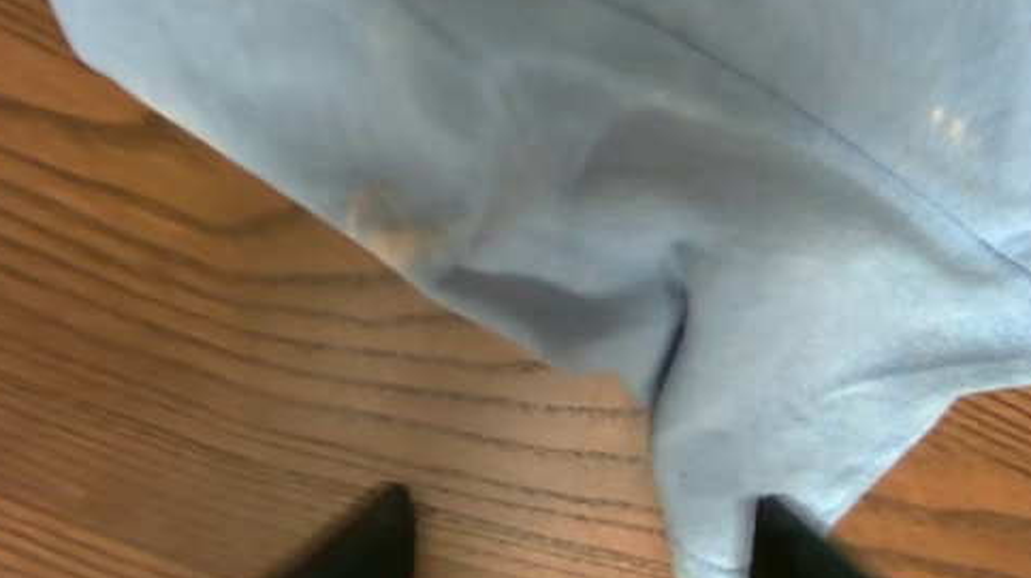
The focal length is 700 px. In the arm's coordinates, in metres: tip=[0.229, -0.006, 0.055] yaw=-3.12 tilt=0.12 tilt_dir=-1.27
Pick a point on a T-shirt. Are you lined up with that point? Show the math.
T-shirt: pixel (805, 146)
Where the gripper would land: (593, 326)
Offset right in the image ≈ 0.043 m
Offset up in the image ≈ 0.041 m
Image right, in the arm's axes = (cos(yaw), sin(yaw)) = (cos(-3.12), sin(-3.12)) = (-1.000, -0.022)
Image up, in the arm's axes = (-sin(yaw), cos(yaw)) = (0.022, -1.000)
Move = offset right · image right + offset up · image up = 0.043 · (-1.000, -0.022) + 0.041 · (0.022, -1.000) = (-0.042, -0.042) m
New position = tip + move = (0.229, -0.006) + (-0.042, -0.042) = (0.187, -0.048) m
Length of the move = √((-0.042)² + (-0.042)²) = 0.059 m
Lined up (within 0.02 m)? 0.059 ≥ 0.02, so no
